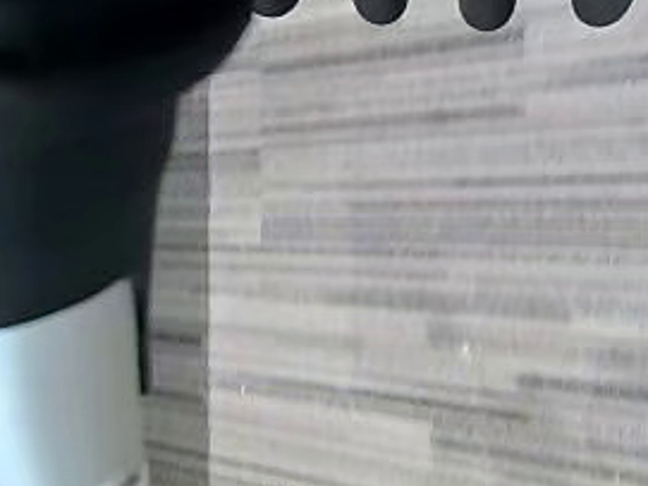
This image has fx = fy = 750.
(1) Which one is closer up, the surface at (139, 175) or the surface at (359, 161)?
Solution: The surface at (139, 175) is closest.
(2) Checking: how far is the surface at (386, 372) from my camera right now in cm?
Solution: Its depth is about 80.2 cm.
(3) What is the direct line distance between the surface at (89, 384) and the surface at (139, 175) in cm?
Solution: Somewhere around 2.0 cm.
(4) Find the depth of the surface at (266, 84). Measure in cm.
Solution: 87.9 cm.
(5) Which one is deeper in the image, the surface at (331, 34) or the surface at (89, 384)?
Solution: The surface at (331, 34) is deeper.
